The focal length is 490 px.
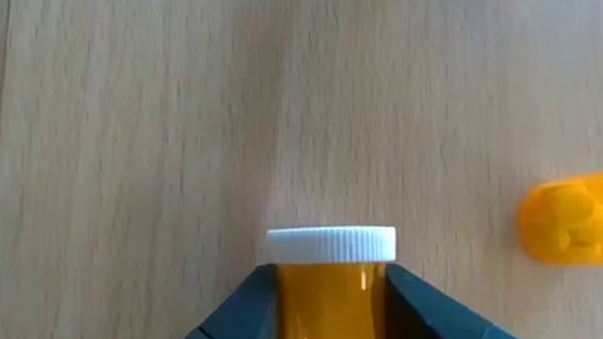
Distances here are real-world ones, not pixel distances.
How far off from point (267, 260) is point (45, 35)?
69 mm

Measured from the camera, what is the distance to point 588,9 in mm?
140

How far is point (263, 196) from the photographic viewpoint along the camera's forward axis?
0.349 feet

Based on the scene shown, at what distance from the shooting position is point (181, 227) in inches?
4.06

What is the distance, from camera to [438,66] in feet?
0.405

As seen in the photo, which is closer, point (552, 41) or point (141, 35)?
point (141, 35)

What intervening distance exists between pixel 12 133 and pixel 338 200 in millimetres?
71

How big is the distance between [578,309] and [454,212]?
4.2cm

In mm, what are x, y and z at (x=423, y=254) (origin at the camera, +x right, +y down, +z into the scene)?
(29, 20, 113)

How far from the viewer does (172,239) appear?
0.102 meters

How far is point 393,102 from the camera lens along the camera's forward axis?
4.65 inches

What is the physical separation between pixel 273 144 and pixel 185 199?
23 millimetres

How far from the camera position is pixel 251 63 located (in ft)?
0.365

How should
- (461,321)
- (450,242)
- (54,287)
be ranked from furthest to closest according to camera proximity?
1. (450,242)
2. (54,287)
3. (461,321)

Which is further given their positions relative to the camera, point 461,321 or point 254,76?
point 254,76

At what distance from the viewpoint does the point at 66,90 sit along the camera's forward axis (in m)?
0.104

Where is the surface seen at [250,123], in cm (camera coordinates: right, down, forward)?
(-1.2, -1.0, 10.9)
